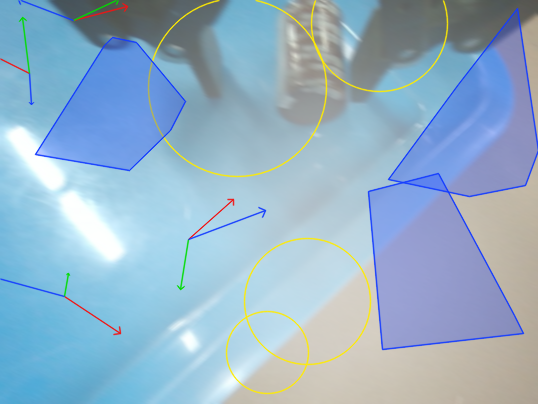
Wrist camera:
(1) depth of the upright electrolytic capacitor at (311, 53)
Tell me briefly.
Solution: Approximately 128 mm.
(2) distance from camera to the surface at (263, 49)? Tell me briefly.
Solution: 159 mm from the camera.
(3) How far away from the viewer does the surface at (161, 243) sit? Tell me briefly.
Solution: 125 mm or so.
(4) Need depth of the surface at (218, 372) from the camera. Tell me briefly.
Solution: About 89 mm.
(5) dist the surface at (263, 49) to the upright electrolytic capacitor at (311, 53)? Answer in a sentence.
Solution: It's about 40 mm.
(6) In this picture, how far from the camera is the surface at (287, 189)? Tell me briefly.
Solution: Estimated at 139 mm.
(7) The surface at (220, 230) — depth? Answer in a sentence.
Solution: It's roughly 130 mm from the lens.
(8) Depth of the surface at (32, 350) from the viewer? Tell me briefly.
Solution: Approximately 109 mm.
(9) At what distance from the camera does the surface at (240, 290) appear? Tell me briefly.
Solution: About 121 mm from the camera.
